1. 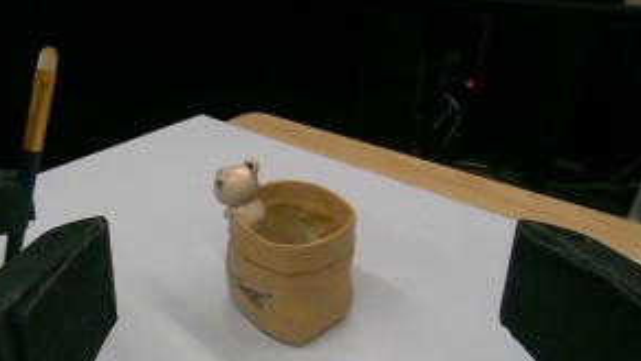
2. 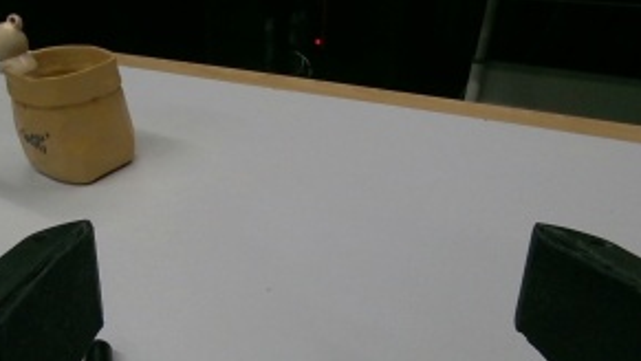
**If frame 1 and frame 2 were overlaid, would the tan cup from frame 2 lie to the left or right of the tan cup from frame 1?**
left

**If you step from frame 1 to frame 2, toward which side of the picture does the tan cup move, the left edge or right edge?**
left edge

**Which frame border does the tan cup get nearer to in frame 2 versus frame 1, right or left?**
left

